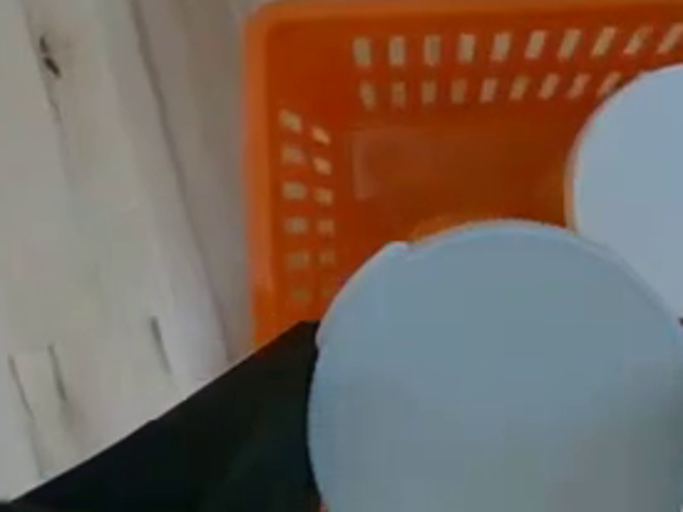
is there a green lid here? no
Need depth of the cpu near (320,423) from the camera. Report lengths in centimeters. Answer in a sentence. The camera can't see the cpu from here.
the point at (254,490) vs the point at (306,267), which is further away
Answer in a sentence. That's the point at (306,267).
